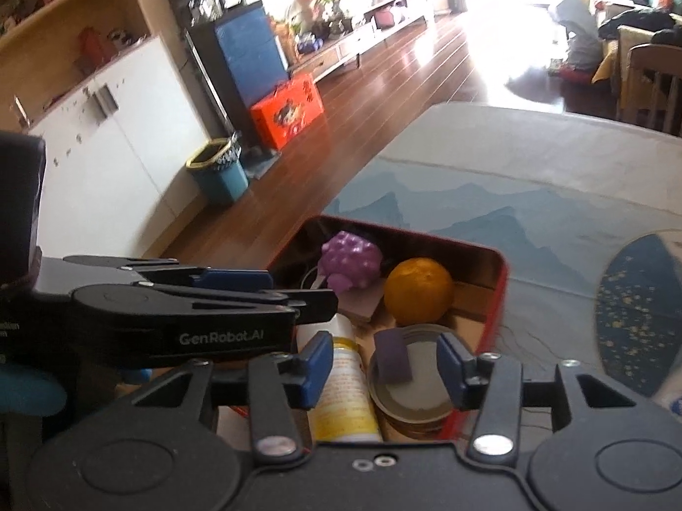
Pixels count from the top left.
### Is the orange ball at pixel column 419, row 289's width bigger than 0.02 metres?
Yes.

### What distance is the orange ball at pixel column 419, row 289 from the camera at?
10.1 inches.

